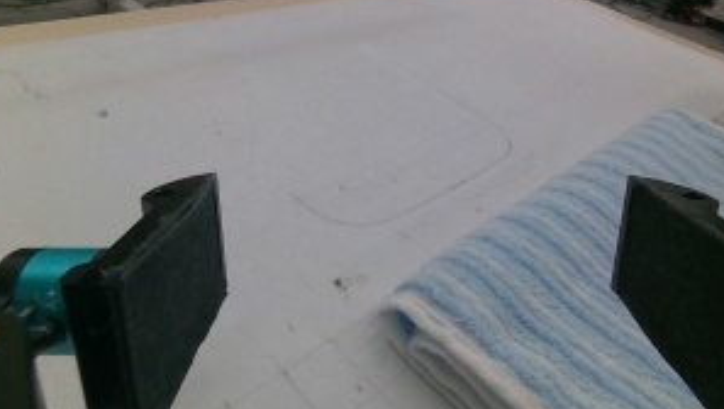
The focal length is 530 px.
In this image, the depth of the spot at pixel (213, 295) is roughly 9.7cm.
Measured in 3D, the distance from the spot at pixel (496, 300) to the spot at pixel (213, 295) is 13.1cm.
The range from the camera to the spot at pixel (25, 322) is 6.7cm.
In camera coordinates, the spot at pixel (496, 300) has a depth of 20.0cm.
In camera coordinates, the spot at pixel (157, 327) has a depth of 7.6cm.
